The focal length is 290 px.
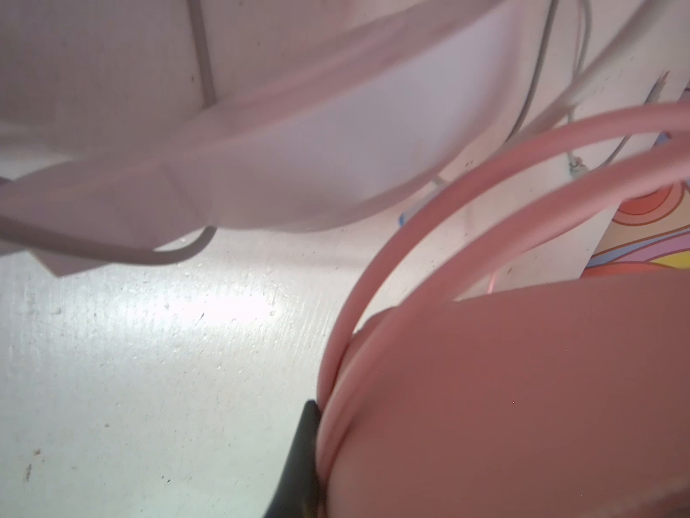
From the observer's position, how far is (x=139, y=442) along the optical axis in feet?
0.501

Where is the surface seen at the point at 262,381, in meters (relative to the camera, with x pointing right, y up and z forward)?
(-0.056, -0.076, 0.191)

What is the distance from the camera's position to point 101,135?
95 mm

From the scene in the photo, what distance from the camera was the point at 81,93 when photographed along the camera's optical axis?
0.089 m

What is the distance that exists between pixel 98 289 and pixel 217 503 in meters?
0.188

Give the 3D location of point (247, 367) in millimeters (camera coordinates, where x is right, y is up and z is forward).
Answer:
(-62, -64, 179)

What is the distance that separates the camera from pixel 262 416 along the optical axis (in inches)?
8.05

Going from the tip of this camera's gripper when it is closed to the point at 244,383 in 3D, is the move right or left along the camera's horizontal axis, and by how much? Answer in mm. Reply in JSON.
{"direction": "left", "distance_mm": 57}

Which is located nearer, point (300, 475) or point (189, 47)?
point (300, 475)

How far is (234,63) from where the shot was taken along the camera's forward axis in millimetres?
112

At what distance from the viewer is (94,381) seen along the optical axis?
0.126 meters

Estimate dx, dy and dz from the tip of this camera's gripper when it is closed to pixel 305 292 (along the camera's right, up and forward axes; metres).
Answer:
(-0.018, 0.030, 0.088)

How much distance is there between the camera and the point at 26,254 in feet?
0.313

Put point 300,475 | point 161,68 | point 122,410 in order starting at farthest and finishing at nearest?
1. point 122,410
2. point 161,68
3. point 300,475

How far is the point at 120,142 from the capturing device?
0.326 ft

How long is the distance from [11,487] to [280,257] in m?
0.156

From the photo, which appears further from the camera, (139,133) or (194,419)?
(194,419)

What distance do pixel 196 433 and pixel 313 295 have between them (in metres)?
0.107

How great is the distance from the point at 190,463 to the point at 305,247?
151 millimetres

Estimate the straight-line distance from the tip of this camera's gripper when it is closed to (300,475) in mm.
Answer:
30

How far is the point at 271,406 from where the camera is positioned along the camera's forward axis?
0.678ft

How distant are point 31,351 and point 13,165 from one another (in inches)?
2.72

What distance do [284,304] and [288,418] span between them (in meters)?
0.100

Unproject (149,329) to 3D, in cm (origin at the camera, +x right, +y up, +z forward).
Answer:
(-9.4, -3.2, 13.2)

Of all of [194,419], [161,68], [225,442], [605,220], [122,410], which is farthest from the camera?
[605,220]

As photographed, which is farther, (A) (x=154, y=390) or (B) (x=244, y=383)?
(B) (x=244, y=383)

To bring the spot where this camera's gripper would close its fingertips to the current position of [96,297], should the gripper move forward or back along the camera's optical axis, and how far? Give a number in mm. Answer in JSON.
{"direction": "forward", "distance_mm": 19}
